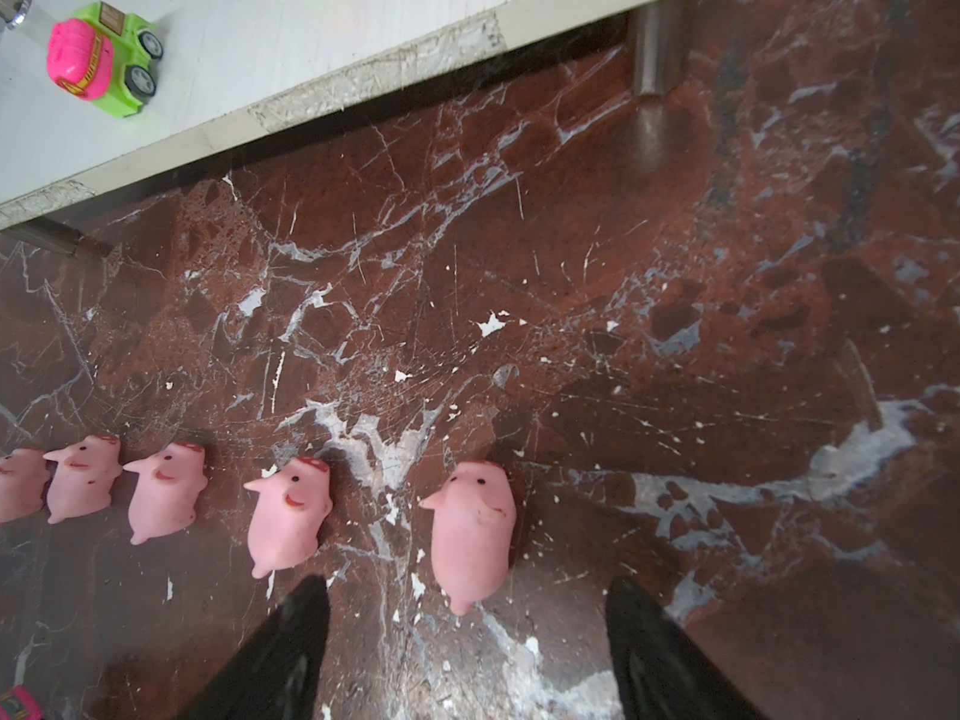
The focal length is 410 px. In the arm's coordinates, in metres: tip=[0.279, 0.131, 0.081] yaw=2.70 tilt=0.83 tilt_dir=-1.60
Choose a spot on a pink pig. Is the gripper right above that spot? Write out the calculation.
Pink pig: at (474, 511)
Going straight down, the gripper lands at: (532, 548)
Offset right in the image ~ -0.014 m
Offset up in the image ~ 0.014 m
Image right, in the arm's axes = (cos(yaw), sin(yaw)) = (cos(2.70), sin(2.70)) = (-0.904, 0.427)
Image up, in the arm's axes = (-sin(yaw), cos(yaw)) = (-0.427, -0.904)
Move = offset right * image right + offset up * image up = -0.014 * (-0.904, 0.427) + 0.014 * (-0.427, -0.904) = (0.007, -0.019) m
Target = tip + move = (0.279, 0.131) + (0.007, -0.019) = (0.286, 0.112) m
Length of the move = sqrt(0.007**2 + (-0.019)**2) = 0.02025 m
Lined up (within 0.02 m)? 0.02025 >= 0.02, so no
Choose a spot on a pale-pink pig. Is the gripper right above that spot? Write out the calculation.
Pale-pink pig: at (171, 483)
Going straight down, the gripper lands at: (532, 548)
Offset right in the image ~ -0.184 m
Offset up in the image ~ 0.024 m
Image right, in the arm's axes = (cos(yaw), sin(yaw)) = (cos(2.70), sin(2.70)) = (-0.904, 0.427)
Image up, in the arm's axes = (-sin(yaw), cos(yaw)) = (-0.427, -0.904)
Move = offset right * image right + offset up * image up = -0.184 * (-0.904, 0.427) + 0.024 * (-0.427, -0.904) = (0.156, -0.100) m
Target = tip + move = (0.279, 0.131) + (0.156, -0.100) = (0.435, 0.031) m
Length of the move = sqrt(0.156**2 + (-0.100)**2) = 0.185 m
Lined up (within 0.02 m)? 0.185 >= 0.02, so no
